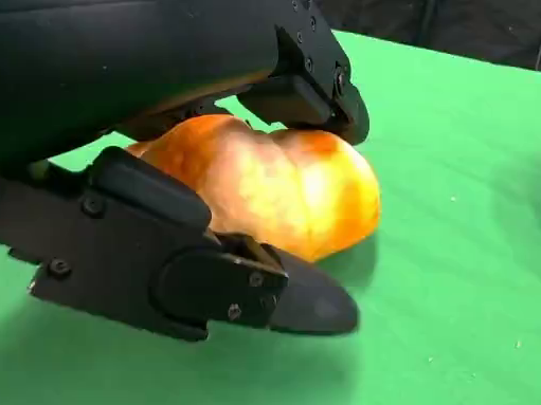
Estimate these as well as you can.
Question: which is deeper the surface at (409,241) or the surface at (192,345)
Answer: the surface at (409,241)

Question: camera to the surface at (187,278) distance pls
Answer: 8.7 centimetres

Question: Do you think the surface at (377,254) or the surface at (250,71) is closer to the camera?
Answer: the surface at (250,71)

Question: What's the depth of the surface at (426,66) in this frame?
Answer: 41.9 centimetres

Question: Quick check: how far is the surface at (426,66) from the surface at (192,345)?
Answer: 38.8 centimetres

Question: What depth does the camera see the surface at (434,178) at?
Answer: 23.0 centimetres

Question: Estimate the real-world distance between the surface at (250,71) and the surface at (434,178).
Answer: 17.6 centimetres

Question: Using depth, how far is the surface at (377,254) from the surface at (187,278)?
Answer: 10.7 centimetres

